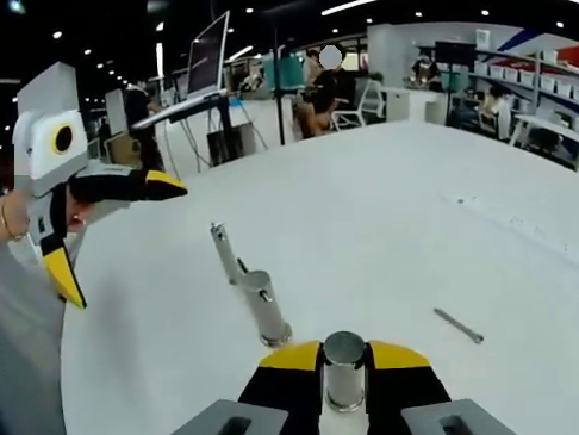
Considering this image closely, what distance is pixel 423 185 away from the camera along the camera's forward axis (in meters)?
0.381

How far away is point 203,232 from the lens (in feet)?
1.120

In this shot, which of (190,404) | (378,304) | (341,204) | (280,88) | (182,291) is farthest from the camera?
(280,88)

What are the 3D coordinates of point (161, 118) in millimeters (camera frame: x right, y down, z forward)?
(-331, -247, 545)

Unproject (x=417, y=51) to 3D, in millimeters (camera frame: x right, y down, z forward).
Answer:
(2665, -3818, 4254)

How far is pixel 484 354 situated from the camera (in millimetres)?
129

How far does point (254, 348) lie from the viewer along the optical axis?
18.0cm

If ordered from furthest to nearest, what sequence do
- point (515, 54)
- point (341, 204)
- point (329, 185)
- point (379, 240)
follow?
1. point (515, 54)
2. point (329, 185)
3. point (341, 204)
4. point (379, 240)

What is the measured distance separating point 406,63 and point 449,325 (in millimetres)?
6184

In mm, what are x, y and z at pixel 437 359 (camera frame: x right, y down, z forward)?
(105, 105, 140)

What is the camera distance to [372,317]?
0.618ft

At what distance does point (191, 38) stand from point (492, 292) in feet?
19.010

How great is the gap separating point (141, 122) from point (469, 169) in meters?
0.769

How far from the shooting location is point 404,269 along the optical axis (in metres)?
0.228

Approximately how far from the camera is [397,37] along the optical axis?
14.254ft

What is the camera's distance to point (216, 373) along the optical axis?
0.163 meters

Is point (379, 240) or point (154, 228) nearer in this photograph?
point (379, 240)

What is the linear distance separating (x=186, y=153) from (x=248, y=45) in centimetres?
353.8

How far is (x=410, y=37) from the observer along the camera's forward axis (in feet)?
13.707

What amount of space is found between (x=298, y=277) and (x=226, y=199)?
230 mm

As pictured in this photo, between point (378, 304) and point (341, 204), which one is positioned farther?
point (341, 204)

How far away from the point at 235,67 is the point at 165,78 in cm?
148.8

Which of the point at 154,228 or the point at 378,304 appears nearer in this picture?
the point at 378,304
